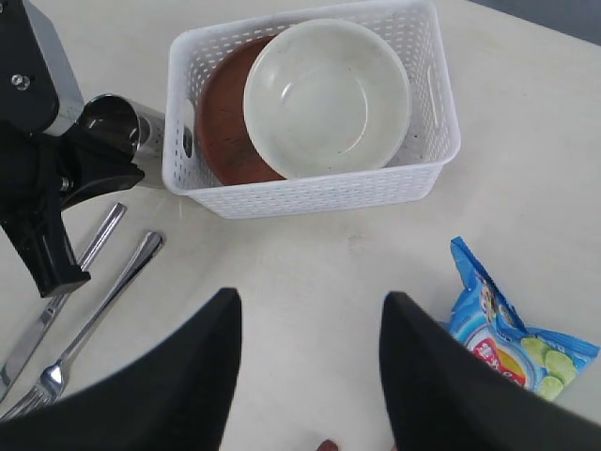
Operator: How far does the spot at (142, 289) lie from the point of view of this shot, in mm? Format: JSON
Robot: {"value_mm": 416}
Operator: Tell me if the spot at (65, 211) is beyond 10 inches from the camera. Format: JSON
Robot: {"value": true}
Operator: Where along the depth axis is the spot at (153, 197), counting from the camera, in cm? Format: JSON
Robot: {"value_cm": 44.5}
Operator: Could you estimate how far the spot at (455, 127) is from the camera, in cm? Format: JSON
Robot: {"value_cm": 31.2}
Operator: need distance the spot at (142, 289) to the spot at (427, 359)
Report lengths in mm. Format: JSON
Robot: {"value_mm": 373}
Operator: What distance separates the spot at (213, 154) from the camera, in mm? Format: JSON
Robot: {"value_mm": 379}
